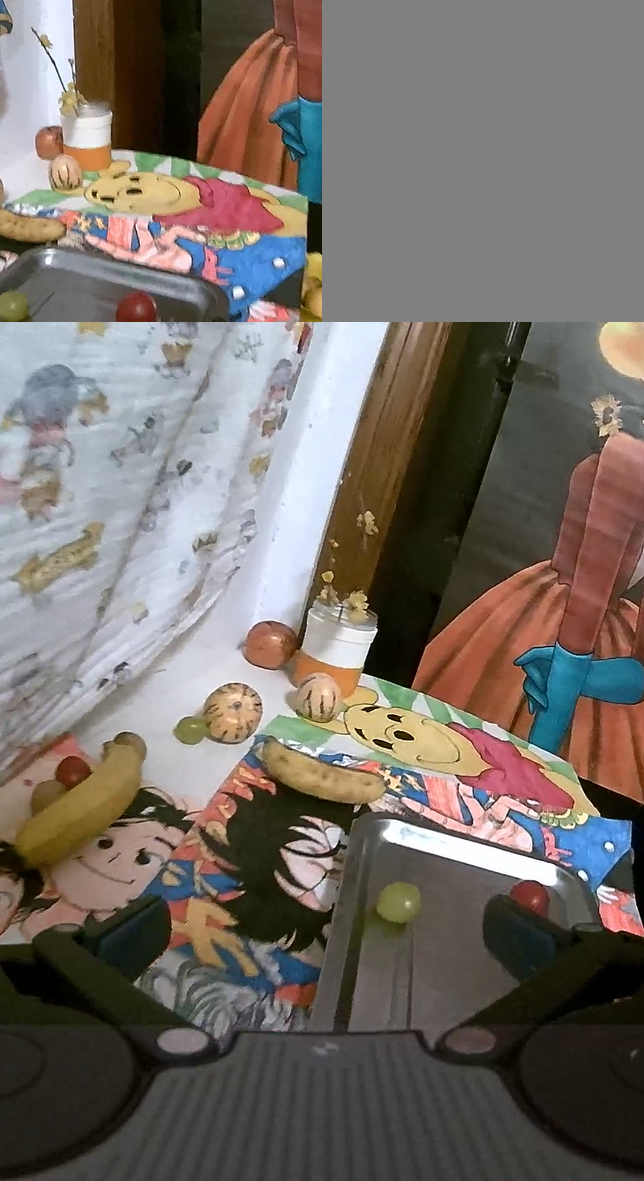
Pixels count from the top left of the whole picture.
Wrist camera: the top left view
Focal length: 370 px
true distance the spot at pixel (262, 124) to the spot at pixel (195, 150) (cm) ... 17.2
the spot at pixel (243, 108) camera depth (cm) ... 77.5
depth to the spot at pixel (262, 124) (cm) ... 76.9
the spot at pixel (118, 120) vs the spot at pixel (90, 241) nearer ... spot at pixel (90, 241)
